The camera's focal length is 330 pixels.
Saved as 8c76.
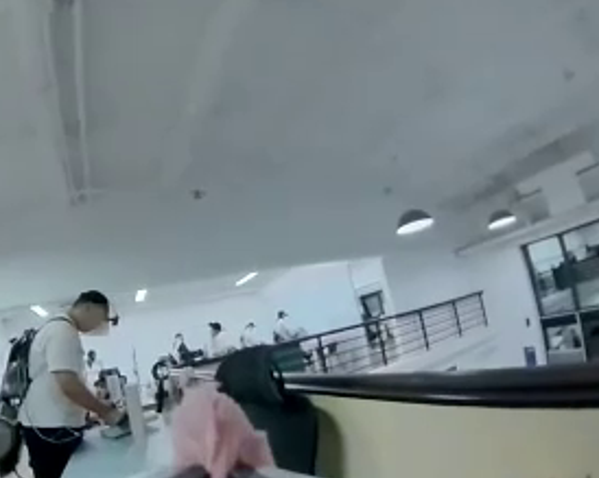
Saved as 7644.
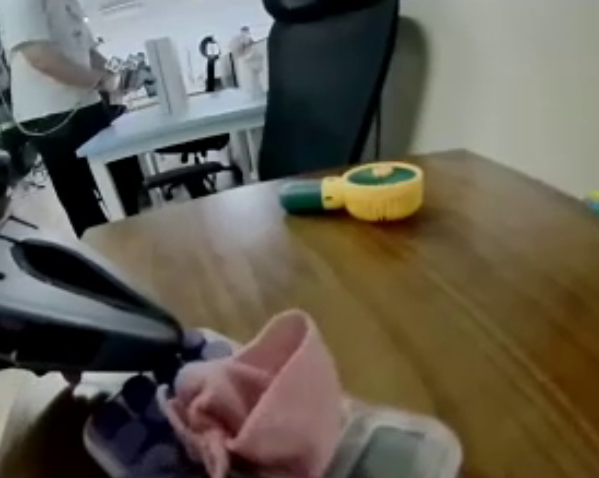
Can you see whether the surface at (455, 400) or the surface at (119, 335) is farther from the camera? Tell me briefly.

My answer is the surface at (455, 400).

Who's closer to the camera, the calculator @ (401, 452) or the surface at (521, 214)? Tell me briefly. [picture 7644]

Looks like the calculator @ (401, 452).

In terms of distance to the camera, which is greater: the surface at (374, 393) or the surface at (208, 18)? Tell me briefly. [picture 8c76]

The surface at (208, 18) lies farther out.

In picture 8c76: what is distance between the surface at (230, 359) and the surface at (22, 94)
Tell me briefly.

2.81 metres or so.

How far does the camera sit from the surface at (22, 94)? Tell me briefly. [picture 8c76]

About 2.09 metres from the camera.

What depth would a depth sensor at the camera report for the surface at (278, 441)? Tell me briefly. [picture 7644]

Depth: 0.10 metres.

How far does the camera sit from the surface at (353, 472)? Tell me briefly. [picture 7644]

Maybe 0.11 metres.

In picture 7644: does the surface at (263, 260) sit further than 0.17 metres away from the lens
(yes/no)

Yes

